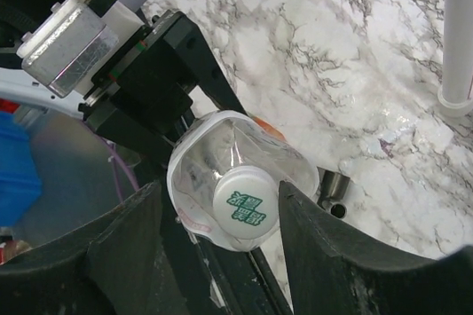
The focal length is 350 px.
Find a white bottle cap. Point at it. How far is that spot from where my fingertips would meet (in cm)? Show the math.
Where the fingertips would meet: at (218, 189), depth ≈ 14.9 cm
White bottle cap: at (246, 198), depth ≈ 14.9 cm
Ahead = object depth − fingertip depth = 14.9 − 14.9 = 0.0 cm
Right of the fingertips ≈ 1.2 cm
Down from the fingertips ≈ 0.4 cm
Total distance = √(ahead² + right² + down²) = √(0.0² + 1.2² + 0.4²) = 1.3 cm
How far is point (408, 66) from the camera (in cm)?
42.5
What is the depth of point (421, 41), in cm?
42.3
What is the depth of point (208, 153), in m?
0.20
